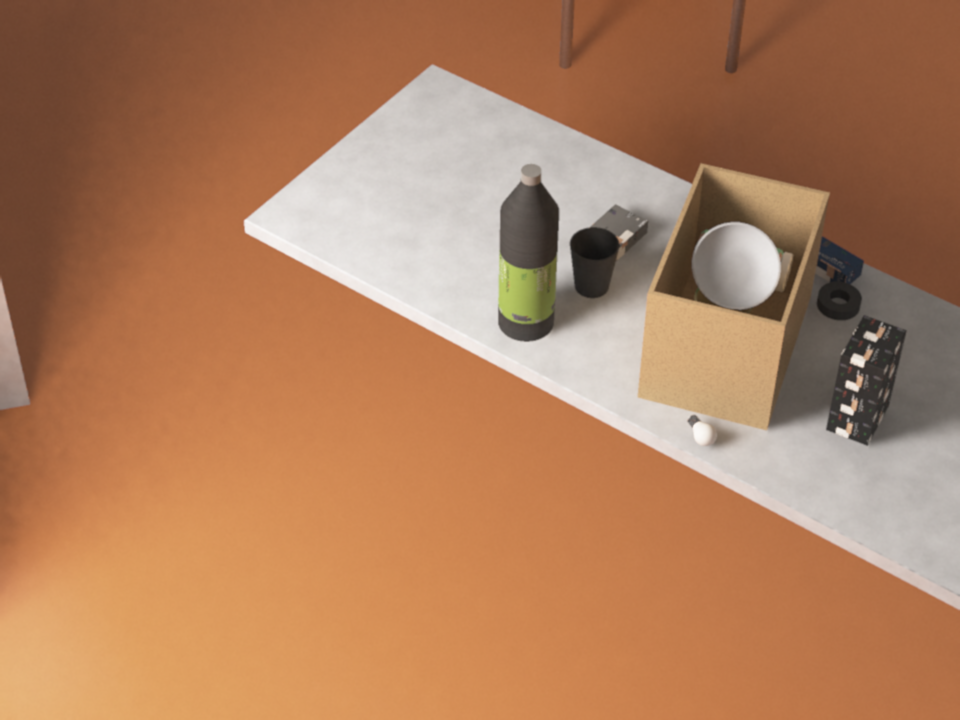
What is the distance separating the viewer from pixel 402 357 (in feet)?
12.677

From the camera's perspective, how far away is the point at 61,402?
12.381ft

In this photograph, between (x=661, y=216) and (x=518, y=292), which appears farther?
(x=661, y=216)

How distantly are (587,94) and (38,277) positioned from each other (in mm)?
1296

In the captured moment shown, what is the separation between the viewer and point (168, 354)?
386.4 cm

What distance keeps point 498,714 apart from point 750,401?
0.768 meters

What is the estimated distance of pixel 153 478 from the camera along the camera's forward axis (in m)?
3.644

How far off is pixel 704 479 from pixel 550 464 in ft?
0.945

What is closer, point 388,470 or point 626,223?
point 626,223

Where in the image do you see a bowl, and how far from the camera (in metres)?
(736, 265), 2.924 metres

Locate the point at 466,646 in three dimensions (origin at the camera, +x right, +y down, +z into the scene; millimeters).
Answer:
(-23, 495, 3389)

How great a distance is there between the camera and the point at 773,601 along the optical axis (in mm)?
3461

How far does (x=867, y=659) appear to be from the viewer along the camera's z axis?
337.7 cm

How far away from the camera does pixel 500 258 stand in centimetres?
295.1

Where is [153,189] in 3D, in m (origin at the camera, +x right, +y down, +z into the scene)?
(-0.699, -0.365, 4.201)

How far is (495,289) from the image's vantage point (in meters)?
3.115

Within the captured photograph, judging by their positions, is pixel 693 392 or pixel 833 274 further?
pixel 833 274

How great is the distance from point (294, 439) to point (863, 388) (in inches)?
50.20

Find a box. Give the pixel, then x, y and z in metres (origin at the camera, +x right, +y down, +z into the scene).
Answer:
(865, 379), at (0.551, 0.028, 2.805)
